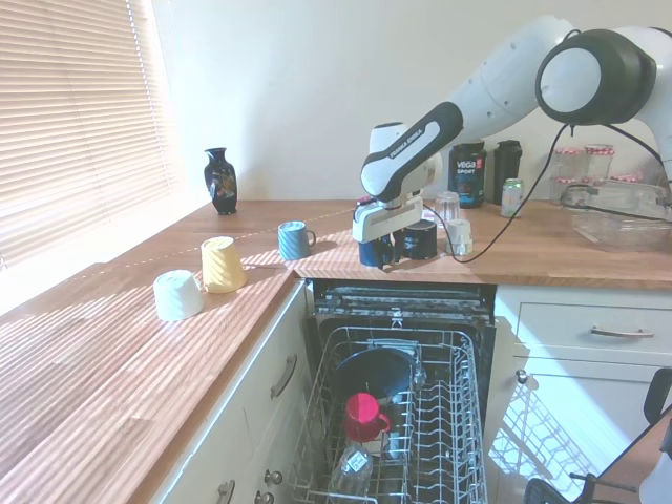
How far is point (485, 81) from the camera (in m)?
0.63
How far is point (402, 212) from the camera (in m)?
1.00
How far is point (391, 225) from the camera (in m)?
0.99
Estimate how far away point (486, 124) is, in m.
0.66
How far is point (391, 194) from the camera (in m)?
0.80
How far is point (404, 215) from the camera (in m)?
1.01
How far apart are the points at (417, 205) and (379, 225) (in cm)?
12.2
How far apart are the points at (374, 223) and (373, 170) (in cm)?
18.5
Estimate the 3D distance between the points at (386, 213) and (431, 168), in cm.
17.7
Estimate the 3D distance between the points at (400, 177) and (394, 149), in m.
0.05
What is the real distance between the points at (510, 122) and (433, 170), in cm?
20.1
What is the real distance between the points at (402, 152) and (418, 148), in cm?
3.4
